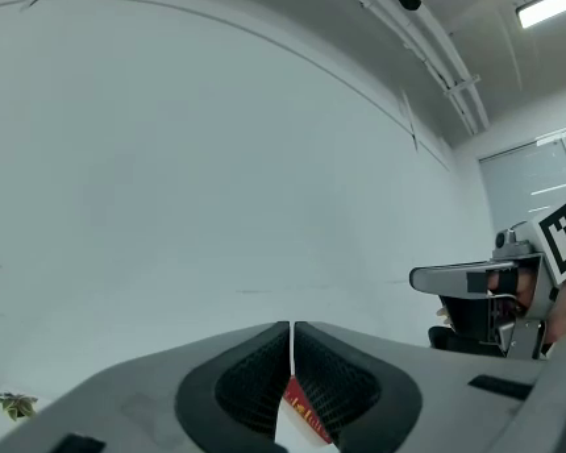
Q1. Does the camera see point (349, 111) from a shorter distance than point (162, 149)?
a) Yes b) No
A1. b

Q2. Which of point (284, 128) and point (204, 146) is at the greater distance from the camera?
a) point (204, 146) b) point (284, 128)
A2. b

Q3. What distance is point (196, 66) from the camera at?
a) 1.09 m b) 0.54 m
A3. b

Q4. So how far away from us is point (220, 188) in this picture?
a) 0.53 m b) 1.05 m c) 0.14 m d) 0.27 m
A4. a

